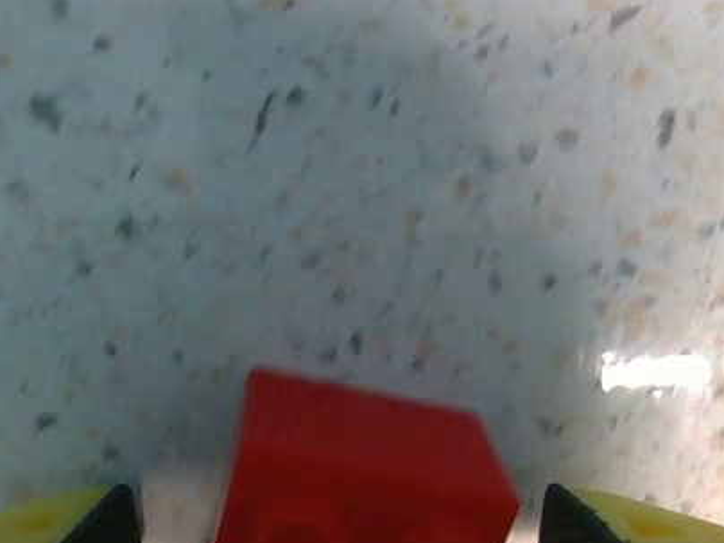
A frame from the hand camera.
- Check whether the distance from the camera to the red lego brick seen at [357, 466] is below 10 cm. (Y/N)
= Y
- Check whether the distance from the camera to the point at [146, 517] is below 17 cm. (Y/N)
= Y
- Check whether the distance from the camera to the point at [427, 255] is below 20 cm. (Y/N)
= Y
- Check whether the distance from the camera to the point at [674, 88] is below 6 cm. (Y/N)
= N
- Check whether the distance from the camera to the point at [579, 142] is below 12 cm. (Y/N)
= Y
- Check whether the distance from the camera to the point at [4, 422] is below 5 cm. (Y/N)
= N
